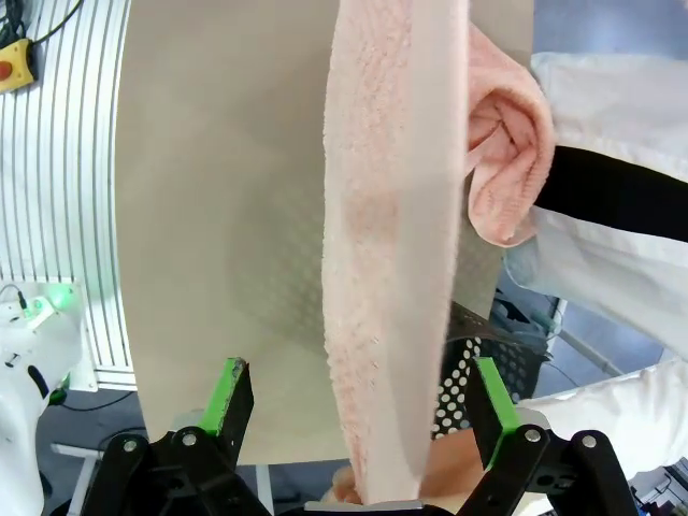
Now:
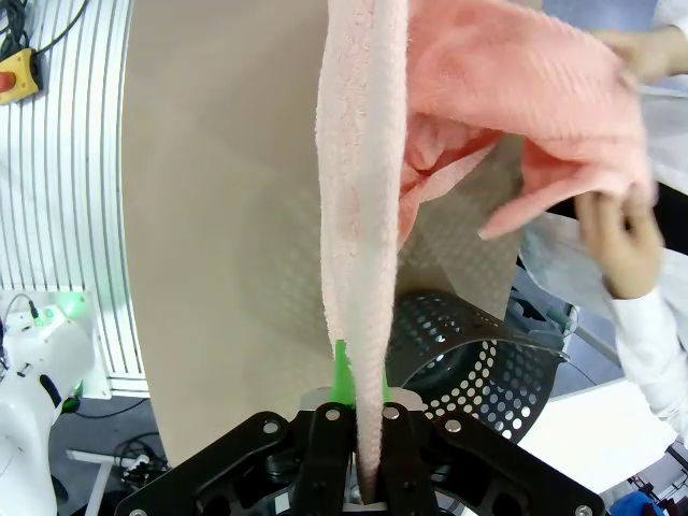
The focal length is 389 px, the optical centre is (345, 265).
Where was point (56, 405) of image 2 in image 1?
[44, 396]
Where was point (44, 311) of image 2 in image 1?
[33, 302]
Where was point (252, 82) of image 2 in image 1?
[246, 79]
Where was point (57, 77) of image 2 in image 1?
[52, 69]
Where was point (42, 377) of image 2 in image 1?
[30, 368]
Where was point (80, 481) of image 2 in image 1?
[64, 475]
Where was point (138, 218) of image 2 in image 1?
[129, 211]
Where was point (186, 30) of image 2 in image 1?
[183, 26]
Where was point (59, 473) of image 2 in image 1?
[44, 467]
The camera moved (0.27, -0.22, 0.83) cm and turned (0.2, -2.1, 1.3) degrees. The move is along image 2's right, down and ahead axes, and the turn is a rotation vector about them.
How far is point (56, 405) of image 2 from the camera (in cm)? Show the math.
In image 1: (44, 396)
Lens distortion: too large to triangulate
Depth ~ 47.1 cm
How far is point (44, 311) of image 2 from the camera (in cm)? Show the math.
In image 1: (33, 302)
Lens distortion: too large to triangulate
Depth ~ 56.9 cm
